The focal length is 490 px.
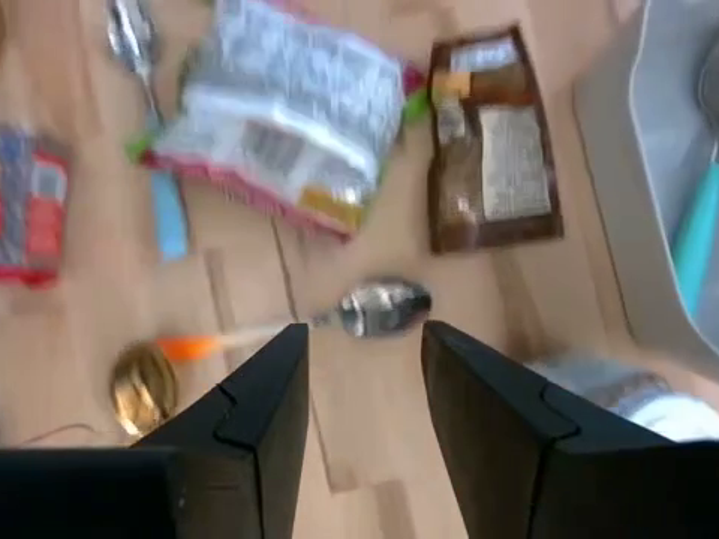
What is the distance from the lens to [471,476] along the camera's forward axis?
3.53 inches

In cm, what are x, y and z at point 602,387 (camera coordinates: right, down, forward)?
(10.3, 5.0, 21.4)

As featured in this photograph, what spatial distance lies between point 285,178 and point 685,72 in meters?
0.246

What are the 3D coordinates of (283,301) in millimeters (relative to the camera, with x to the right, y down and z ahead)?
(-44, 19, 283)

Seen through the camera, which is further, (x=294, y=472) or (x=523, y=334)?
(x=523, y=334)

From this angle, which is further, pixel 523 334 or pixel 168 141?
pixel 523 334

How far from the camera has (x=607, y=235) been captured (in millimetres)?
293

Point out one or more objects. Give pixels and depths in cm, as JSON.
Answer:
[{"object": "brown packet", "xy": [493, 142], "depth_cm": 27.7}, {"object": "teal-handled spoon", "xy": [712, 150], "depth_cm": 29.5}, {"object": "white-and-red snack bag", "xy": [279, 111], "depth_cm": 22.6}, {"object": "silver spoon", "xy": [375, 312], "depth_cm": 27.5}]

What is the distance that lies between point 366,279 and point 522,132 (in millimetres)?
121

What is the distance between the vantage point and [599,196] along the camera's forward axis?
0.952ft

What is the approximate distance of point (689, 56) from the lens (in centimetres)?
29.7

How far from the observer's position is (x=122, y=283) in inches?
10.99

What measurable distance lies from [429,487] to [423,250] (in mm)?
137

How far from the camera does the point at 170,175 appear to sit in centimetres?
27.2

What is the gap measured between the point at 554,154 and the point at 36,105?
31.1 centimetres

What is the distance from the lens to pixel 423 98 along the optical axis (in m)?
0.278

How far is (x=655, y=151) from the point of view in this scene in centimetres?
29.4

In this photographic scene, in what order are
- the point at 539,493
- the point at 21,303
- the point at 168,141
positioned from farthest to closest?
the point at 21,303 → the point at 168,141 → the point at 539,493
